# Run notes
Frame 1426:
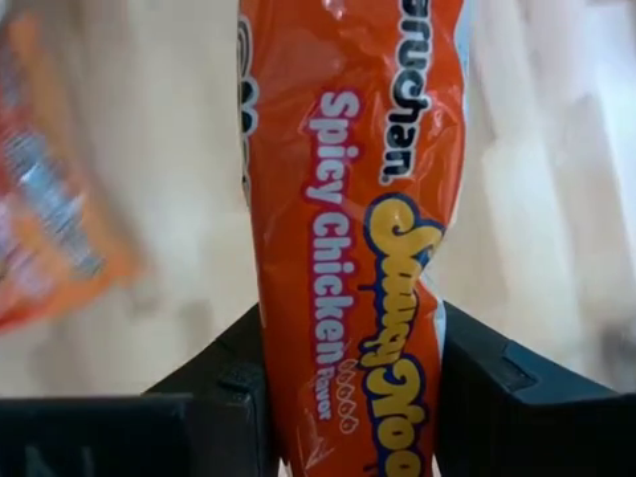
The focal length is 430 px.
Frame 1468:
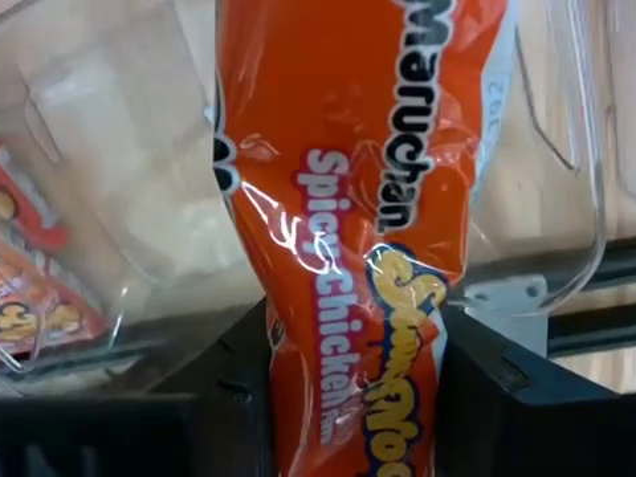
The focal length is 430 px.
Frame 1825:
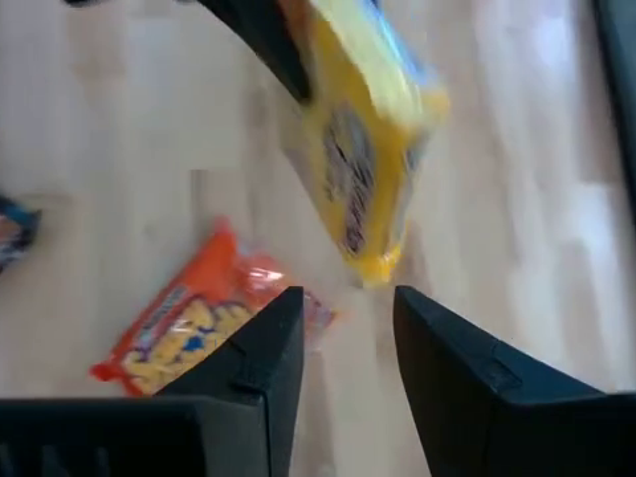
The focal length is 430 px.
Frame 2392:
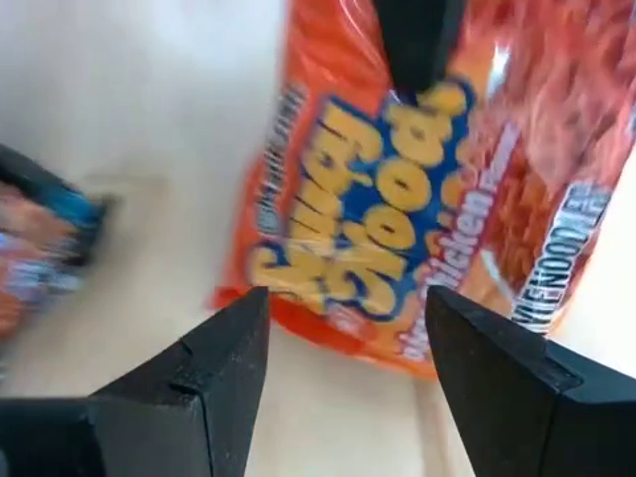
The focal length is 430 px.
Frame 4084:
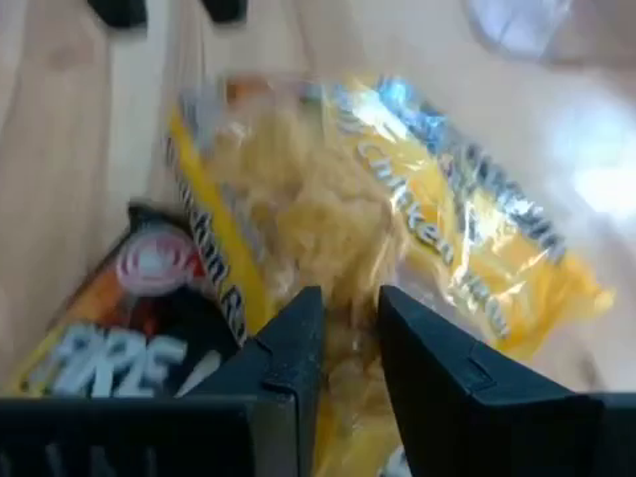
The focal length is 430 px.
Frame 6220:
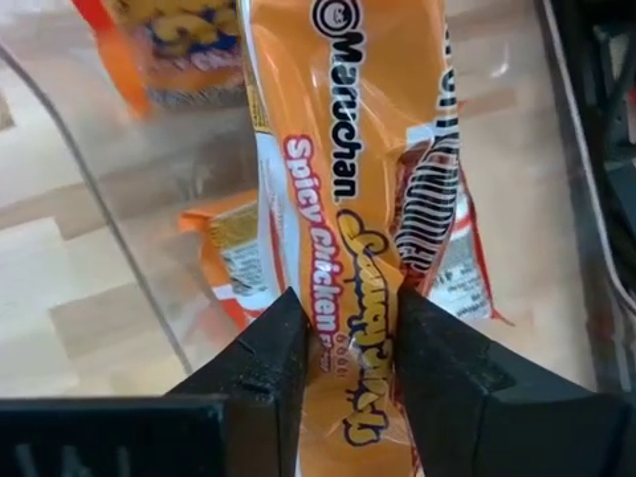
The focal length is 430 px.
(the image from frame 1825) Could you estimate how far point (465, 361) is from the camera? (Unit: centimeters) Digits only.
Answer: 6.7
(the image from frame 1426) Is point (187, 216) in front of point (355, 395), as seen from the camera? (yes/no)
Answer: no
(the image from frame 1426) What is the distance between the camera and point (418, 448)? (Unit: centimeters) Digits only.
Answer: 7.1
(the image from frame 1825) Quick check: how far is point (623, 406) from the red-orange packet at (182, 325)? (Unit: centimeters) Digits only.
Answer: 28.5
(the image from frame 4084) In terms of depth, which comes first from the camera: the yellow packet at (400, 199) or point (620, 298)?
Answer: yellow packet at (400, 199)
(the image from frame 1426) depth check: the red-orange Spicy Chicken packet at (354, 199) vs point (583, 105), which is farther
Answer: point (583, 105)
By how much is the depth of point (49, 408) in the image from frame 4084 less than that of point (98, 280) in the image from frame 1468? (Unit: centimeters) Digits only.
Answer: 25.0
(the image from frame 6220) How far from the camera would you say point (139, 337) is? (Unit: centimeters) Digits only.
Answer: 22.5
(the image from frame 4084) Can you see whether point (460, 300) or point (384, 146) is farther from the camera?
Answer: point (384, 146)
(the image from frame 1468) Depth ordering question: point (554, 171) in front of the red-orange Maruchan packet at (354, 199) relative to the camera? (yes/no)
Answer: no
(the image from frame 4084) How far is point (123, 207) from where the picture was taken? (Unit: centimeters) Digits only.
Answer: 16.8
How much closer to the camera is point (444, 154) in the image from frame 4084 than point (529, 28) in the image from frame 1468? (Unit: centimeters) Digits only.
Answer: 6.5
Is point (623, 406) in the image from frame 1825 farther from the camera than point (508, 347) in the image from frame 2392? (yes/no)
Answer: no
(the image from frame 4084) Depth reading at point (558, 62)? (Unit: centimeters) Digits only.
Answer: 25.8
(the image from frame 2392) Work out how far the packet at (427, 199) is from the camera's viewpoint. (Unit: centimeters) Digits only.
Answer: 12.3
